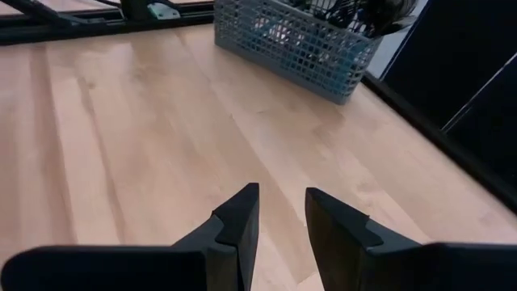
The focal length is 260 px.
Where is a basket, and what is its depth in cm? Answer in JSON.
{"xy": [315, 52], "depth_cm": 45.2}
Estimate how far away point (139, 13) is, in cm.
53.1
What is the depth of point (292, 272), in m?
0.28
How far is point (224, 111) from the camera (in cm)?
43.1
